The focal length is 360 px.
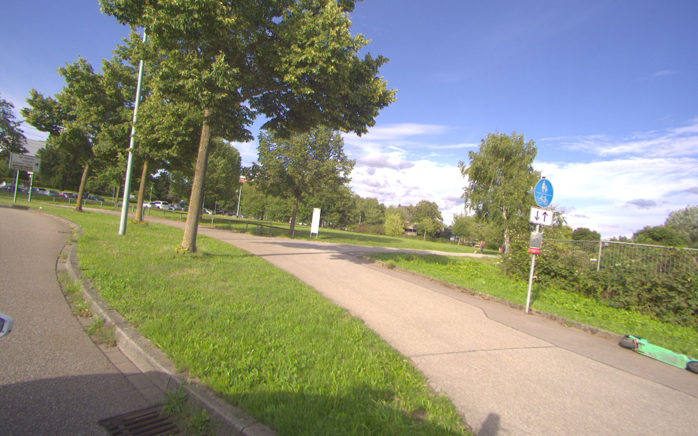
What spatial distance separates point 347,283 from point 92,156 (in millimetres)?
24262

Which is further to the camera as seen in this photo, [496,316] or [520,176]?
[520,176]

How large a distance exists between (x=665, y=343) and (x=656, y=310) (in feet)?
10.4

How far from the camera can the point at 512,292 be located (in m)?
10.3

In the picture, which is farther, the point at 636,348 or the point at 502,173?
the point at 502,173

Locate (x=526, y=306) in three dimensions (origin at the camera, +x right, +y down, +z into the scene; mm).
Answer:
(3967, 1704, 8101)

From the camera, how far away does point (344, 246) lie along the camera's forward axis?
20820 millimetres

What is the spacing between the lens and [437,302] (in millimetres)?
7653

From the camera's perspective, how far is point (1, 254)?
24.5 ft

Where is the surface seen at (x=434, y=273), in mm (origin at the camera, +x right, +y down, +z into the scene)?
(2857, 1499, 12167)

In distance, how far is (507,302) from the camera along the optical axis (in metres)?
8.22

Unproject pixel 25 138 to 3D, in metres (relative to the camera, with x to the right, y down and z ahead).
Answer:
(-45.48, -12.04, 50.23)

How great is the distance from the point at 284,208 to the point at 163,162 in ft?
147

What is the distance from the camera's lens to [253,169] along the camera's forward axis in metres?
21.7

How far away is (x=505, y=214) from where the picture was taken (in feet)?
107

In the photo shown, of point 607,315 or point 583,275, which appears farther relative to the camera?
point 583,275

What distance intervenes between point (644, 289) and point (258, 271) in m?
10.3

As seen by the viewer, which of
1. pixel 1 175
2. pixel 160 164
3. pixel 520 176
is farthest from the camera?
pixel 1 175

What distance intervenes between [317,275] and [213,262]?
2.71 metres

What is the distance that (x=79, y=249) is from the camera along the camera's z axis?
854 cm

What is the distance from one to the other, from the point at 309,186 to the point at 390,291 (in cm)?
1585

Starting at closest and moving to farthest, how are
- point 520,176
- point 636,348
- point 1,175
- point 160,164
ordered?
point 636,348 → point 160,164 → point 520,176 → point 1,175

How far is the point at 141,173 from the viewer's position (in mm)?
19375
